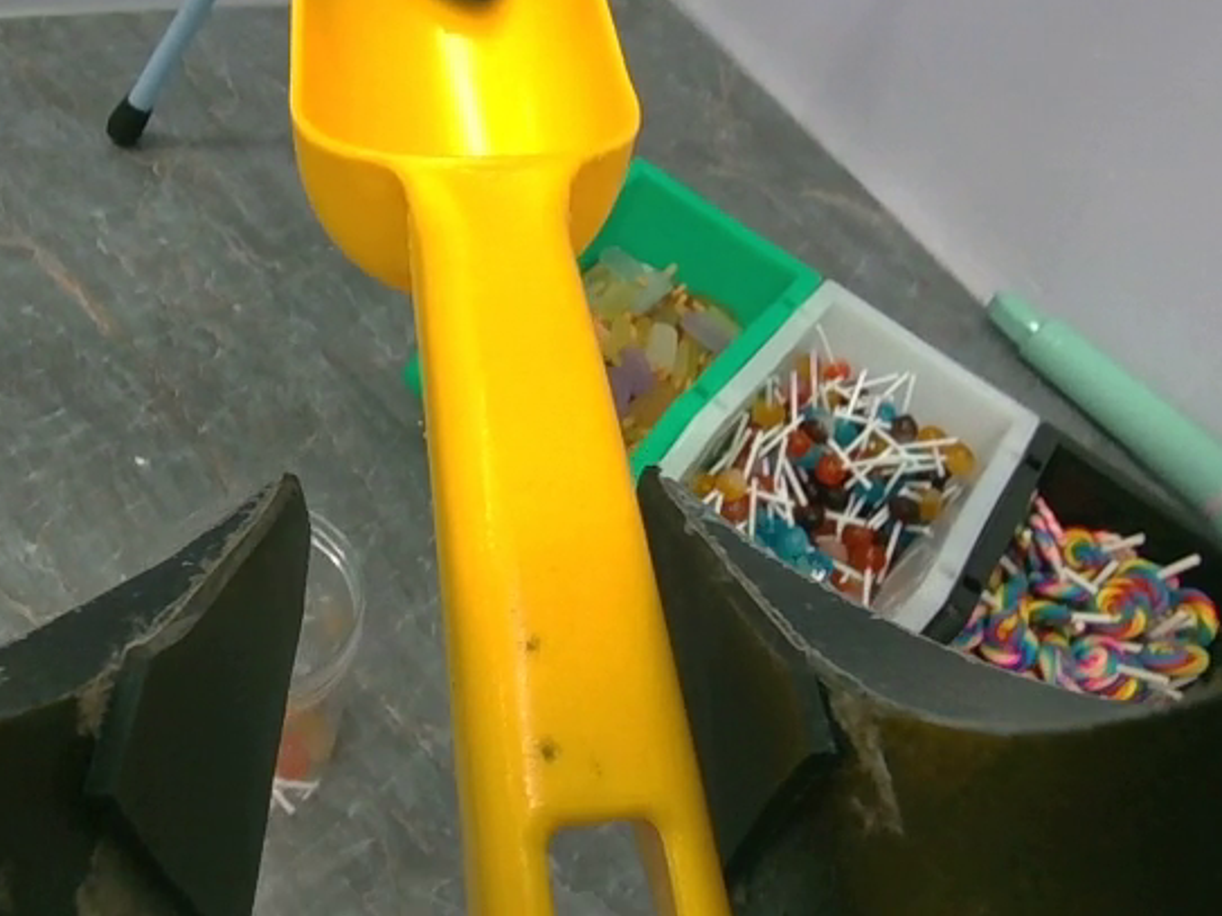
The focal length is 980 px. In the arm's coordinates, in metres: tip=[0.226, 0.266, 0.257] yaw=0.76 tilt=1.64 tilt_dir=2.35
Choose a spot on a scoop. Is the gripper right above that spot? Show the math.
Scoop: at (502, 298)
Going straight down, the gripper lands at: (471, 497)
Error right in the image ≈ -0.003 m
Error up in the image ≈ 0.011 m
Image right, in the arm's axes = (cos(yaw), sin(yaw)) = (cos(0.76), sin(0.76)) = (0.725, 0.689)
Image up, in the arm's axes = (-sin(yaw), cos(yaw)) = (-0.689, 0.725)
Move = error right × image right + error up × image up = -0.003 × (0.725, 0.689) + 0.011 × (-0.689, 0.725) = (-0.010, 0.006) m
New position = tip + move = (0.226, 0.266) + (-0.010, 0.006) = (0.216, 0.272) m
Length of the move = √((-0.010)² + 0.006²) = 0.012 m
Lined up (within 0.02 m)? 0.012 < 0.02, so yes
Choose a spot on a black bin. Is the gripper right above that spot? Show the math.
Black bin: at (1106, 586)
Going straight down, the gripper lands at: (471, 497)
Error right in the image ≈ 0.333 m
Error up in the image ≈ 0.143 m (measured in the arm's xy plane; from this camera angle, the point appears below the landing spot)
Image right, in the arm's axes = (cos(yaw), sin(yaw)) = (cos(0.76), sin(0.76)) = (0.725, 0.689)
Image up, in the arm's axes = (-sin(yaw), cos(yaw)) = (-0.689, 0.725)
Move = error right × image right + error up × image up = 0.333 × (0.725, 0.689) + 0.143 × (-0.689, 0.725) = (0.143, 0.333) m
New position = tip + move = (0.226, 0.266) + (0.143, 0.333) = (0.369, 0.599) m
Length of the move = √(0.143² + 0.333²) = 0.362 m
Lined up (within 0.02 m)? 0.362 ≥ 0.02, so no
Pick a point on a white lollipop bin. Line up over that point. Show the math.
White lollipop bin: at (849, 464)
Going straight down, the gripper lands at: (471, 497)
Error right in the image ≈ 0.228 m
Error up in the image ≈ 0.202 m
Image right, in the arm's axes = (cos(yaw), sin(yaw)) = (cos(0.76), sin(0.76)) = (0.725, 0.689)
Image up, in the arm's axes = (-sin(yaw), cos(yaw)) = (-0.689, 0.725)
Move = error right × image right + error up × image up = 0.228 × (0.725, 0.689) + 0.202 × (-0.689, 0.725) = (0.026, 0.304) m
New position = tip + move = (0.226, 0.266) + (0.026, 0.304) = (0.252, 0.570) m
Length of the move = √(0.026² + 0.304²) = 0.305 m
Lined up to begin with (within 0.02 m)? 0.305 ≥ 0.02, so no
